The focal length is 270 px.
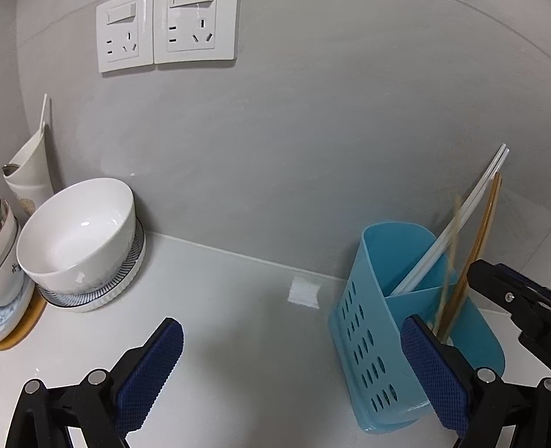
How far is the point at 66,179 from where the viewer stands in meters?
0.359

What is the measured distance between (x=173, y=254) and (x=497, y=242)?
0.410m

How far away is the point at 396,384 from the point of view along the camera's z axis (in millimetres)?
150

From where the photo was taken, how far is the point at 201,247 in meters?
0.365

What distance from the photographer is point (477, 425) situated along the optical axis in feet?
0.124

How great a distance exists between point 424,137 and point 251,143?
15.7 cm

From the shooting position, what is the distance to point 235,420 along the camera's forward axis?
20.2 centimetres

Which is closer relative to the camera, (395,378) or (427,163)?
(395,378)

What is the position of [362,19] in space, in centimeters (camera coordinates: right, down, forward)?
(6.2, -15.8, 15.6)

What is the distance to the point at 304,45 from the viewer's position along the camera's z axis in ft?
0.597

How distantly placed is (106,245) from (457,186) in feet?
1.158

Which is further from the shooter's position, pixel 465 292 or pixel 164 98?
pixel 164 98

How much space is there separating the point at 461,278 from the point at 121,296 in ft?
1.197

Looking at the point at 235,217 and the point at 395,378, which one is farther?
the point at 235,217

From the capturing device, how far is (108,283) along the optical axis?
271 millimetres

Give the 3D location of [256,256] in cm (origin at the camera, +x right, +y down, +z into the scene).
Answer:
(-2.5, 4.2, 35.2)

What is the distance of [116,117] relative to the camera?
265 millimetres
